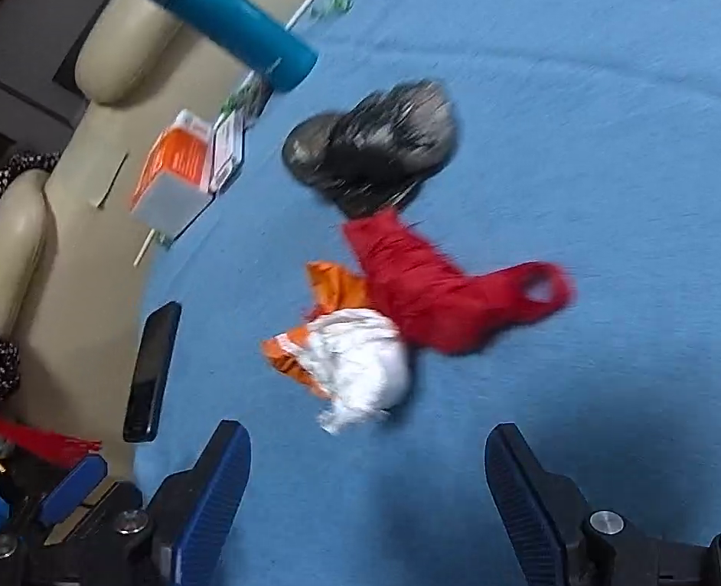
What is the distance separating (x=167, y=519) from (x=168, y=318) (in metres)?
0.401

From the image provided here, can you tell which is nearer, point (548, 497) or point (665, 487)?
point (548, 497)

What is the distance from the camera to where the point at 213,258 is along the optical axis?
1.448 feet

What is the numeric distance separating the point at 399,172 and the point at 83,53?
67.2 centimetres

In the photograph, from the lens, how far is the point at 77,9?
303.6 cm

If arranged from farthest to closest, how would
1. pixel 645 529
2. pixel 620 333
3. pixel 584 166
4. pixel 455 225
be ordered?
pixel 455 225
pixel 584 166
pixel 620 333
pixel 645 529

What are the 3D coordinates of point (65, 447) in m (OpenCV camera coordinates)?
(-0.568, 0.292, 0.741)

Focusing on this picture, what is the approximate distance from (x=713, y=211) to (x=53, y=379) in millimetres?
1012

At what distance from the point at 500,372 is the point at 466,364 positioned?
1.8 centimetres

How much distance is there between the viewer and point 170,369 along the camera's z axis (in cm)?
41.7

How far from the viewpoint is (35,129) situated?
3341mm

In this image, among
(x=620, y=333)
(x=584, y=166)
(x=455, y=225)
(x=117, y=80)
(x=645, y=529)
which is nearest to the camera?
(x=645, y=529)

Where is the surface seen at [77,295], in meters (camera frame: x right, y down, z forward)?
(-0.513, 0.002, 0.746)

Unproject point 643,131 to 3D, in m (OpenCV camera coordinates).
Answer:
(0.133, -0.077, 0.184)

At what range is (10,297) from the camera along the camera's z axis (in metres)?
0.669

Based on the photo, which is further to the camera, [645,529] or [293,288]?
[293,288]

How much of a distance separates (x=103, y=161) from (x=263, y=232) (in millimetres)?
477

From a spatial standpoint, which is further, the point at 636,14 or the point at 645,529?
the point at 636,14

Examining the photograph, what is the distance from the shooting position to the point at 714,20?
0.550ft

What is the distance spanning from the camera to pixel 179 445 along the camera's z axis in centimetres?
35.2

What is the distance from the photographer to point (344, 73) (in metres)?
0.418

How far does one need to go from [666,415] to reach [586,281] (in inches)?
2.59

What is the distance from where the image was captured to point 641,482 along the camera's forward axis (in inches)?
5.21
